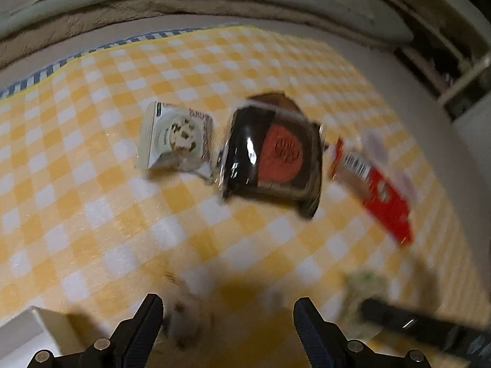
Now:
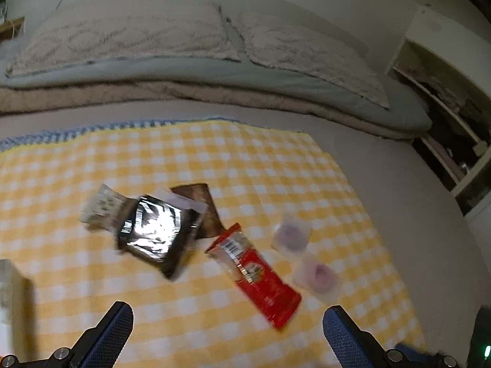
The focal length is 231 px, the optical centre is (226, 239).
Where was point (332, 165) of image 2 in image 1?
[363, 74]
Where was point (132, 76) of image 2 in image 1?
out of view
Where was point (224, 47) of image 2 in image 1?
out of view
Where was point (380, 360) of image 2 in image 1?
on the gripper
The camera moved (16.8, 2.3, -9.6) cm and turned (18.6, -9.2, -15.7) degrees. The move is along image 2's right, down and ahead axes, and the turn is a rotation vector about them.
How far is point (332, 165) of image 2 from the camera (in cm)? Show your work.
Same point in image 1: (363, 74)
Lens distortion: too large to triangulate
Depth ≈ 42.2 cm
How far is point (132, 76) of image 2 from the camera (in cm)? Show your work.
Same point in image 1: out of view, so can't triangulate
Depth ≈ 40.6 cm
